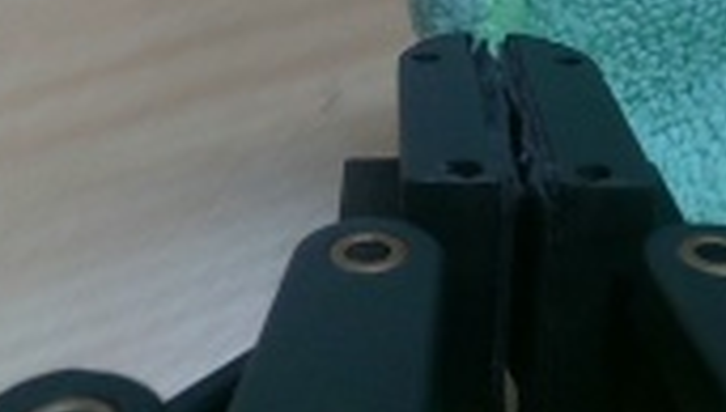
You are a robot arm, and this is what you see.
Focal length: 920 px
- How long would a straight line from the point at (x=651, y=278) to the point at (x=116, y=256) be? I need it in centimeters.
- 9.6 centimeters
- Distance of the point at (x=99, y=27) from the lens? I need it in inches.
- 6.5 inches
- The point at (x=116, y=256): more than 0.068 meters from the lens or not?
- yes
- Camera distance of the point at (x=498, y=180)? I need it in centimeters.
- 8.4 centimeters
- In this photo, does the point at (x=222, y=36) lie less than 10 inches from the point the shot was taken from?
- yes
